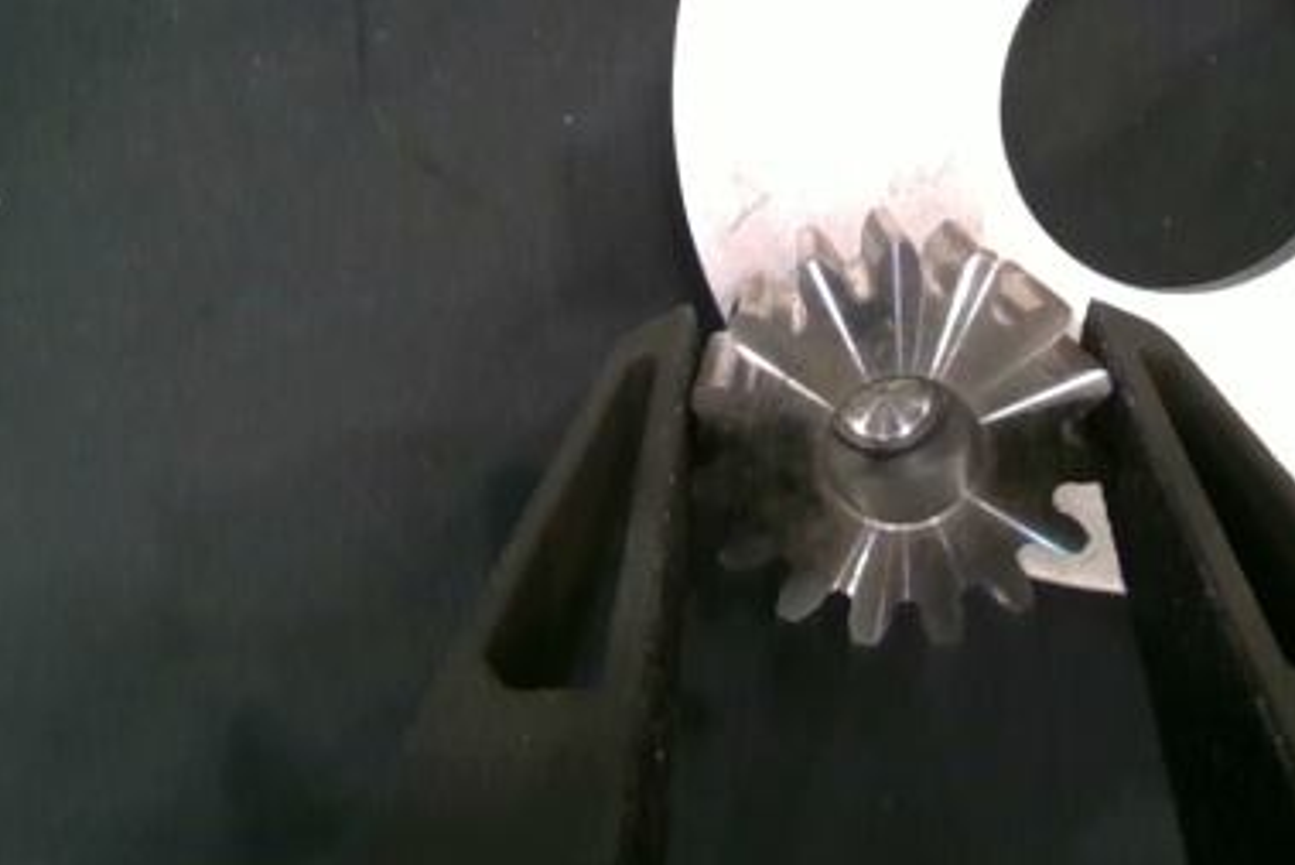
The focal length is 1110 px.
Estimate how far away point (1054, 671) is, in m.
0.167
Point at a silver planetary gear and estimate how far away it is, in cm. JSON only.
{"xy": [896, 381], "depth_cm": 10.9}
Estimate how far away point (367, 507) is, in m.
0.167
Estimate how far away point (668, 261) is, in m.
0.156
